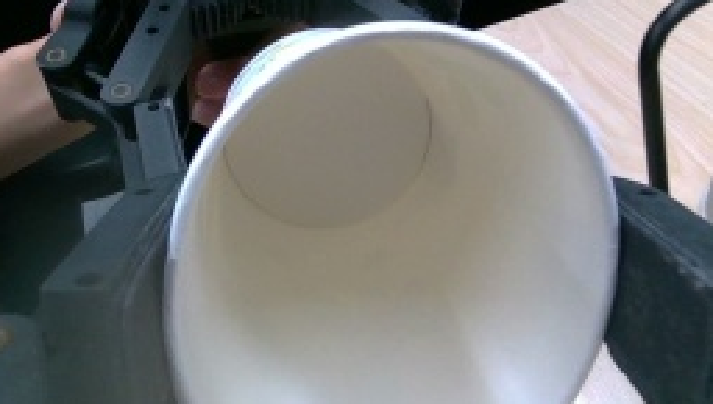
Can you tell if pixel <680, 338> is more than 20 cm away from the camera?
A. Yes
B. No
B

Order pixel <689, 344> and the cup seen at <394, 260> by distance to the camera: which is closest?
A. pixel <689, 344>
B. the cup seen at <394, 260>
A

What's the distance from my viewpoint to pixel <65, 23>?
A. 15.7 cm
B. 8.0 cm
A

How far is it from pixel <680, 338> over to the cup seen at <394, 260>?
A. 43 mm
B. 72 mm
B

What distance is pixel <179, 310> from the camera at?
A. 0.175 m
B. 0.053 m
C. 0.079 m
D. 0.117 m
C

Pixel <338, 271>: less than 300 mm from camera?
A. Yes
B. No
A

